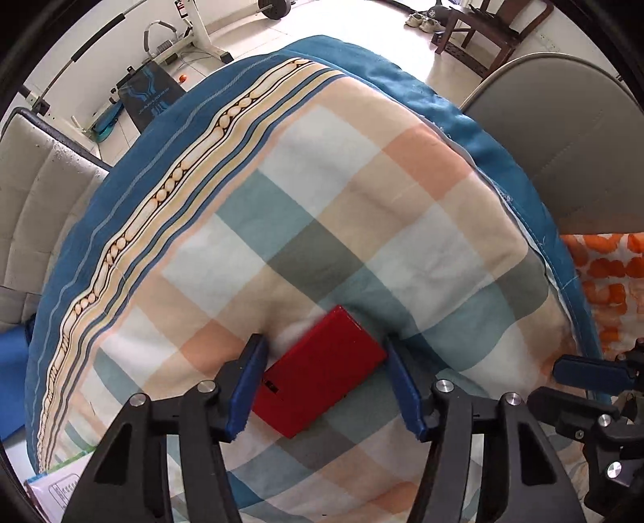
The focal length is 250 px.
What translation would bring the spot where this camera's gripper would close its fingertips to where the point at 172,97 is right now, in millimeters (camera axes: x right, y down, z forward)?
(-654, -791, 586)

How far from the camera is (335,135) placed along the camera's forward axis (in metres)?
0.09

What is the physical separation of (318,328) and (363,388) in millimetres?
36

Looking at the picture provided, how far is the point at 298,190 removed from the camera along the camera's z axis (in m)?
0.10

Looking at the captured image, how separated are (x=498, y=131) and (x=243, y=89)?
163 mm

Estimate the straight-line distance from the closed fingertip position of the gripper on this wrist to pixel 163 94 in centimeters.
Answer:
124.1

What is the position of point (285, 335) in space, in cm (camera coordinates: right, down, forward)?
(-1.5, 2.6, 10.0)

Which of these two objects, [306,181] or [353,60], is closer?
[306,181]

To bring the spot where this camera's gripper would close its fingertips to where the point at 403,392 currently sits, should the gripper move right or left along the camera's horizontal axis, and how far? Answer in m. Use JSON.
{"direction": "right", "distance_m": 0.030}

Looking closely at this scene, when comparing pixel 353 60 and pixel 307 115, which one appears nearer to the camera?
pixel 307 115

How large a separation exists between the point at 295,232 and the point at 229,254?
3.0cm

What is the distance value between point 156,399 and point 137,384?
0.01 metres

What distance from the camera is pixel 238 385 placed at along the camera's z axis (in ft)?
0.25

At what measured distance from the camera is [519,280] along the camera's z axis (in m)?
0.08

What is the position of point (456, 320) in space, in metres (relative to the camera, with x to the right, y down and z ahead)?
(0.055, 0.020, 0.090)

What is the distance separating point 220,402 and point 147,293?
70 millimetres

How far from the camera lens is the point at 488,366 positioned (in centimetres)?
8.9

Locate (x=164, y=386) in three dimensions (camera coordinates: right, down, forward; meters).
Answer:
(-0.082, 0.059, 0.098)

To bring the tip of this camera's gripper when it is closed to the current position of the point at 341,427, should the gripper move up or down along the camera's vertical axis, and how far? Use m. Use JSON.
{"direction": "down", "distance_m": 0.038}

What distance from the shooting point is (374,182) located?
8.9cm

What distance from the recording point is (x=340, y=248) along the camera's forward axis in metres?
0.10

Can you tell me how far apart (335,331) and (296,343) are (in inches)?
0.68

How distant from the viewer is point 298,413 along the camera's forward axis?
9.6 cm

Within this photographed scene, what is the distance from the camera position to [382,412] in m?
0.10
